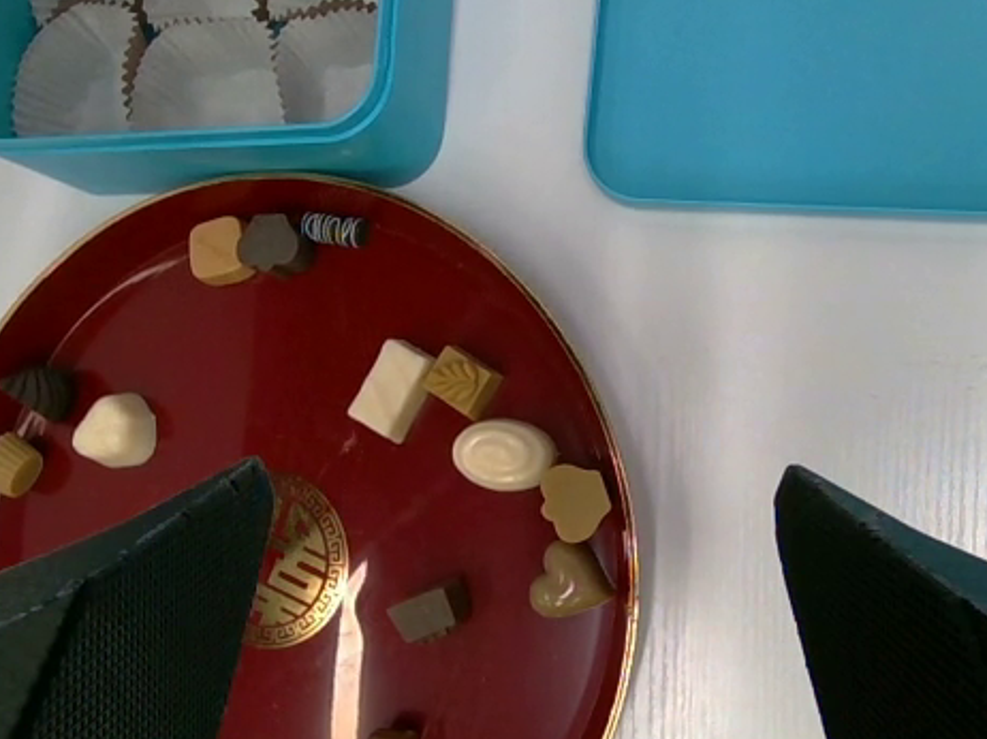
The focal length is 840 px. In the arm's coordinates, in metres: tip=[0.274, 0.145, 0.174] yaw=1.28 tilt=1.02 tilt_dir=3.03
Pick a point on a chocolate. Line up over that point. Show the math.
Chocolate: at (503, 453)
Where the gripper would land: (646, 490)
Offset right in the image ≈ -0.048 m
Offset up in the image ≈ 0.012 m
Image right, in the arm's axes = (cos(yaw), sin(yaw)) = (cos(1.28), sin(1.28)) = (0.287, 0.958)
Image up, in the arm's axes = (-sin(yaw), cos(yaw)) = (-0.958, 0.287)
Move = offset right · image right + offset up · image up = -0.048 · (0.287, 0.958) + 0.012 · (-0.958, 0.287) = (-0.025, -0.043) m
Target = tip + move = (0.274, 0.145) + (-0.025, -0.043) = (0.249, 0.102) m
Distance to move = √((-0.025)² + (-0.043)²) = 0.050 m
Lined up before moving (within 0.02 m)? 0.050 ≥ 0.02, so no
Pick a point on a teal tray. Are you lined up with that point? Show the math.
Teal tray: at (191, 156)
Where the gripper would land: (646, 490)
Offset right in the image ≈ -0.164 m
Offset up in the image ≈ 0.123 m
Image right, in the arm's axes = (cos(yaw), sin(yaw)) = (cos(1.28), sin(1.28)) = (0.287, 0.958)
Image up, in the arm's axes = (-sin(yaw), cos(yaw)) = (-0.958, 0.287)
Move = offset right · image right + offset up · image up = -0.164 · (0.287, 0.958) + 0.123 · (-0.958, 0.287) = (-0.165, -0.122) m
Target = tip + move = (0.274, 0.145) + (-0.165, -0.122) = (0.109, 0.023) m
Distance to move = √((-0.165)² + (-0.122)²) = 0.205 m
Lined up (within 0.02 m)? 0.205 ≥ 0.02, so no
